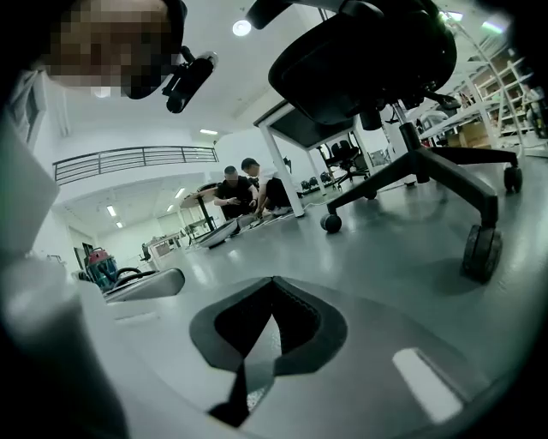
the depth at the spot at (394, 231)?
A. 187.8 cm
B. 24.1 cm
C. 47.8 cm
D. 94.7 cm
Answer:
B
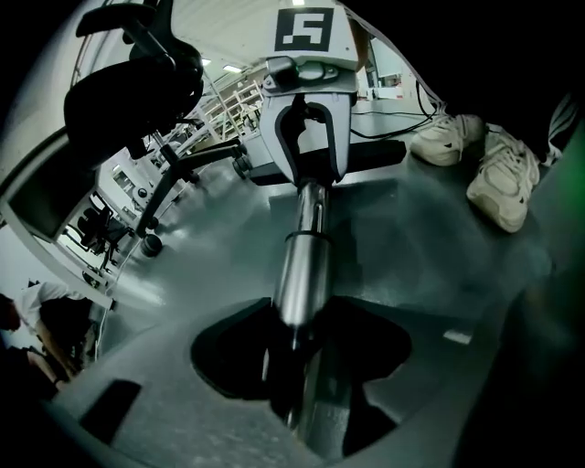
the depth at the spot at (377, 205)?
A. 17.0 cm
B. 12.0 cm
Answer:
A
